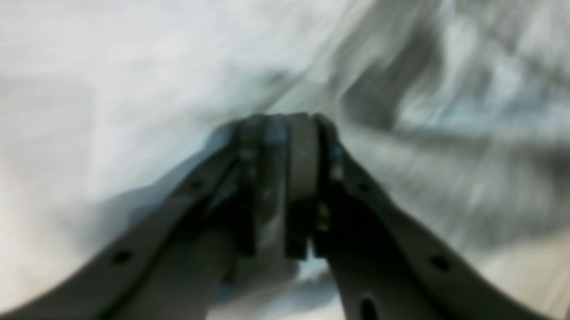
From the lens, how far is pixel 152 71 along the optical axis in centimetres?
10.8

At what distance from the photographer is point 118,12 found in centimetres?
10.0

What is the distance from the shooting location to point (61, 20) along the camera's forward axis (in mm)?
95

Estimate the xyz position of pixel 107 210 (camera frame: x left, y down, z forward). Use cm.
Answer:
(6.0, 1.7, 11.6)

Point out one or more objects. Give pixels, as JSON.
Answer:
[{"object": "grey T-shirt", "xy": [445, 74]}]

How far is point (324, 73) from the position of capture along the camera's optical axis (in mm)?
126

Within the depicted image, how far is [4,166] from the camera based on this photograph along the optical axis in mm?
102

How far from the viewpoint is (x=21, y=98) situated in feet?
0.321

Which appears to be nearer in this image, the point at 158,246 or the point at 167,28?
the point at 158,246

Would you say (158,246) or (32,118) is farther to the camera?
(32,118)

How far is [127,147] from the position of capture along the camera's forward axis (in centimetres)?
11.3

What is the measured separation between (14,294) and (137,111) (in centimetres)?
7.2

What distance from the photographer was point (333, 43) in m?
0.124

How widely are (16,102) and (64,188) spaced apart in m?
0.029

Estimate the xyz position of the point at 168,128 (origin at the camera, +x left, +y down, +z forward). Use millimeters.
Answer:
(40, -11, 116)

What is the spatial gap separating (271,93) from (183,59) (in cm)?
3.3

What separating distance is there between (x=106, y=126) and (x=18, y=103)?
2.4cm
